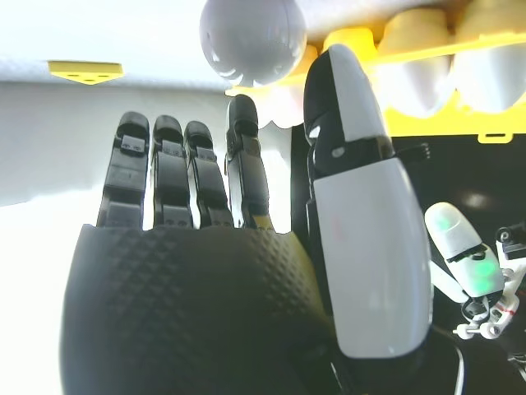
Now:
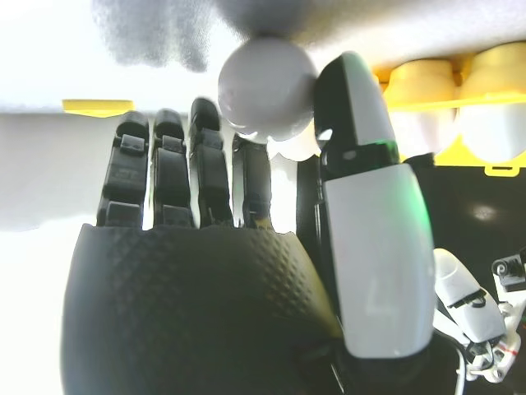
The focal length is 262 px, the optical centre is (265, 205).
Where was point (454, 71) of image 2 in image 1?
[448, 20]
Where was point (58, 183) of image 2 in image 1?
[47, 156]
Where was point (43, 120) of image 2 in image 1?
[29, 89]
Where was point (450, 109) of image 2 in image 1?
[445, 56]
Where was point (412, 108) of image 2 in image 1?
[407, 56]
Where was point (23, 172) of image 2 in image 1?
[9, 143]
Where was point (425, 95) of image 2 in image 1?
[419, 42]
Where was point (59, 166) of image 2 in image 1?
[47, 138]
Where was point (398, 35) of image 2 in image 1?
out of view
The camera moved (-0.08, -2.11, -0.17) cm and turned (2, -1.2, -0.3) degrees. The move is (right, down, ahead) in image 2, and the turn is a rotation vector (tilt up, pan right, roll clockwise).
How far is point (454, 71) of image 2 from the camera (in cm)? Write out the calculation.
Same point in image 1: (448, 20)
Lens distortion: too large to triangulate
Depth ≈ 14.5 cm
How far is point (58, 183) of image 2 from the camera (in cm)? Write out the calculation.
Same point in image 1: (47, 156)
Lens distortion: too large to triangulate
Depth ≈ 28.4 cm
